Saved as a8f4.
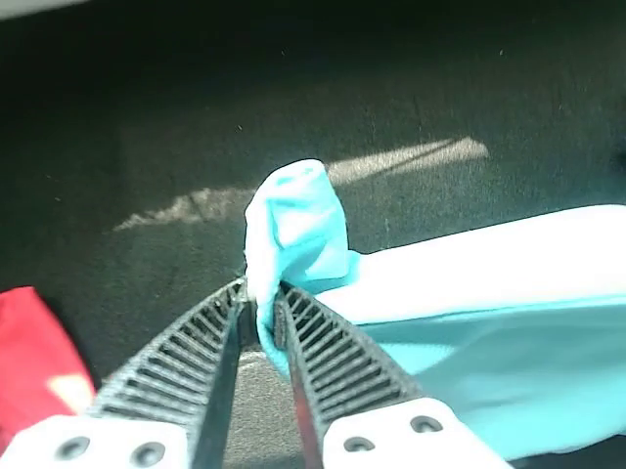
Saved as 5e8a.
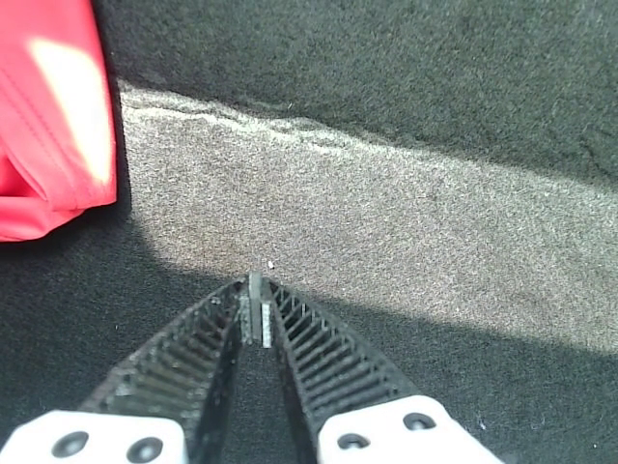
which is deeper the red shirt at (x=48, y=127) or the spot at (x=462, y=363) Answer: The spot at (x=462, y=363) is farther.
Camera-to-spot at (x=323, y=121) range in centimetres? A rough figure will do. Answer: About 20 centimetres from the camera.
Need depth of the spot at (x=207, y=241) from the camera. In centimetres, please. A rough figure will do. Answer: I'd estimate 21 centimetres.
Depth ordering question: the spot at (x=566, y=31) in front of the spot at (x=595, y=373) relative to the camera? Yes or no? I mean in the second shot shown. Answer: yes
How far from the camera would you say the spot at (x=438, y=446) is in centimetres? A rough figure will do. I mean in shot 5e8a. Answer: Depth: 7 centimetres.
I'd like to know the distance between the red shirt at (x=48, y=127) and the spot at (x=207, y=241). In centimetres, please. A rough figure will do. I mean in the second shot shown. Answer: About 8 centimetres apart.
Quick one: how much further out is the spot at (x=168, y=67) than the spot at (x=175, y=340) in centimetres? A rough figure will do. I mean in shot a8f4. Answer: Around 24 centimetres deeper.
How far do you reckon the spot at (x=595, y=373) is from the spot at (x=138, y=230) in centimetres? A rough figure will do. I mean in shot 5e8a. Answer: Close to 24 centimetres.
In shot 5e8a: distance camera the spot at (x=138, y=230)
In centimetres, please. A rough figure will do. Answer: 21 centimetres, roughly.
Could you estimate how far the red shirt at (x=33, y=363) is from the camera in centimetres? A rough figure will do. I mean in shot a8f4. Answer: 31 centimetres from the camera.
